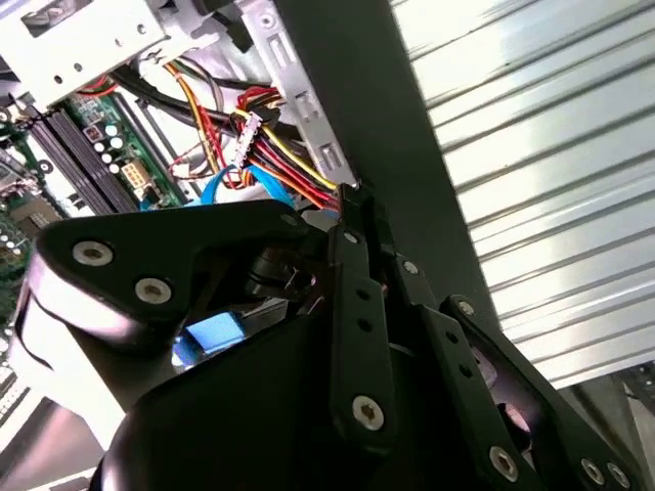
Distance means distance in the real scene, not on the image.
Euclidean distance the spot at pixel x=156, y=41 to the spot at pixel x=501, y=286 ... 37 cm
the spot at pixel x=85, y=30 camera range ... 15 cm
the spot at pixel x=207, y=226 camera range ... 9 cm
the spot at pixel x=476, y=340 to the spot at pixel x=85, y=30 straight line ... 17 cm
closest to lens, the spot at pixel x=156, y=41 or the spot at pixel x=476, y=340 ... The spot at pixel x=476, y=340
